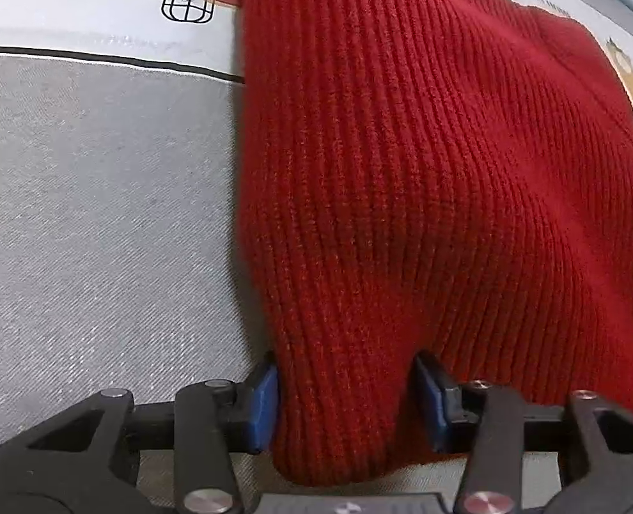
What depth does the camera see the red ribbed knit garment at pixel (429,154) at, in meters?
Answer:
about 0.147 meters
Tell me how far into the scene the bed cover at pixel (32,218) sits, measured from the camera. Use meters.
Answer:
about 0.174 meters
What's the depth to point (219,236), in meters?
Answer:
about 0.204 meters
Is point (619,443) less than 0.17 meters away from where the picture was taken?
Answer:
yes
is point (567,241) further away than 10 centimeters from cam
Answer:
yes
